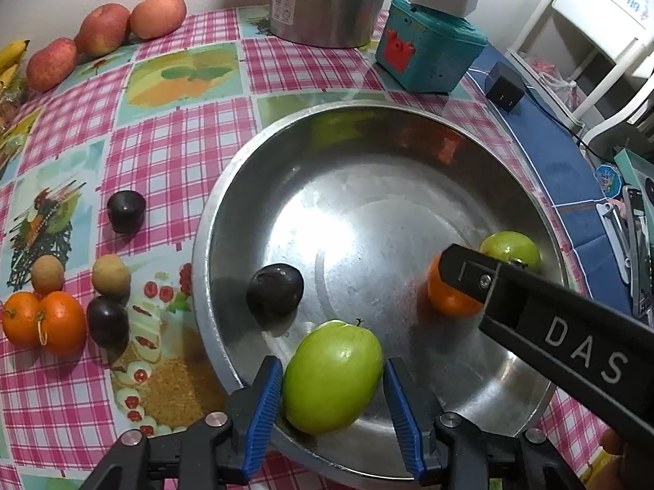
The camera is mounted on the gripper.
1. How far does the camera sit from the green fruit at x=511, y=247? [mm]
about 159 mm
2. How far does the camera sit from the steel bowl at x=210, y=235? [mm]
about 127 mm
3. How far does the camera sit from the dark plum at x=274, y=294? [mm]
about 139 mm
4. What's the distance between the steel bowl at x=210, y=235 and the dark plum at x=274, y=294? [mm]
about 41 mm
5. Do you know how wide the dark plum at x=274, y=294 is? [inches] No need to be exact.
about 1 in
